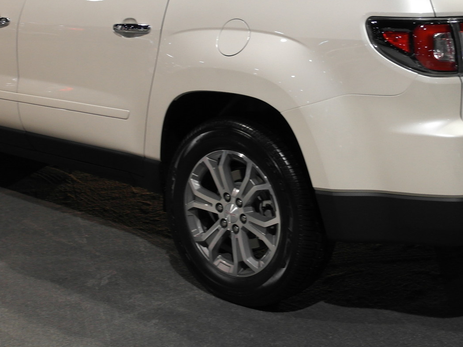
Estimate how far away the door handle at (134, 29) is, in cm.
407.3
